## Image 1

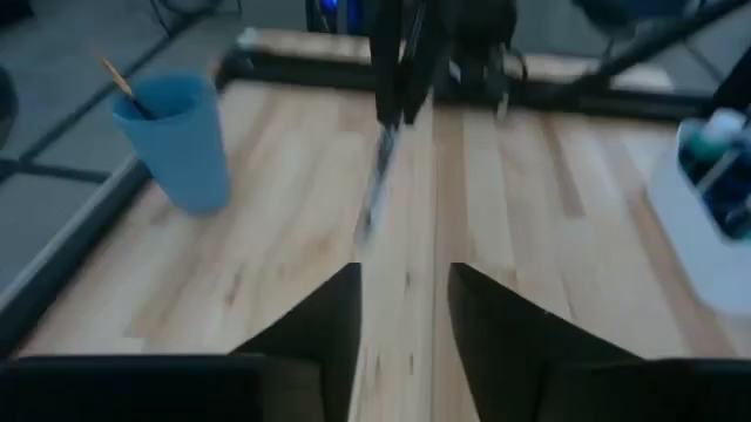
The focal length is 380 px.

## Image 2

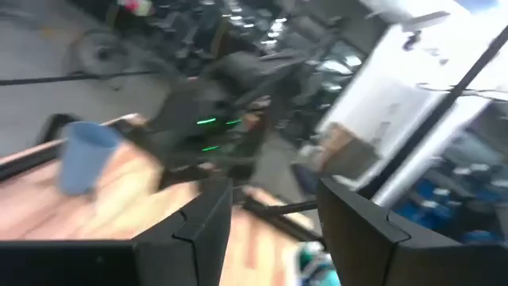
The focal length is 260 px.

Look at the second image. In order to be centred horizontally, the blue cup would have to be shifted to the right.
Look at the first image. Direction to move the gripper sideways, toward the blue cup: left.
